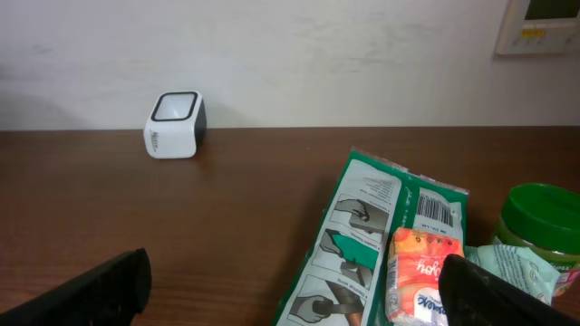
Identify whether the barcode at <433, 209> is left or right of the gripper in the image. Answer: right
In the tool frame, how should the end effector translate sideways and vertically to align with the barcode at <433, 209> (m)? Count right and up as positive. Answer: (0.150, -0.099)
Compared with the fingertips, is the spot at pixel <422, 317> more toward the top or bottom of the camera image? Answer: bottom
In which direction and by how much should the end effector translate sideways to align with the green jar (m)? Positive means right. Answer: 0.199
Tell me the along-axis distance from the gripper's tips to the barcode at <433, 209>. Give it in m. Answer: 0.184
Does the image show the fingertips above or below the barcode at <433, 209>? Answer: below
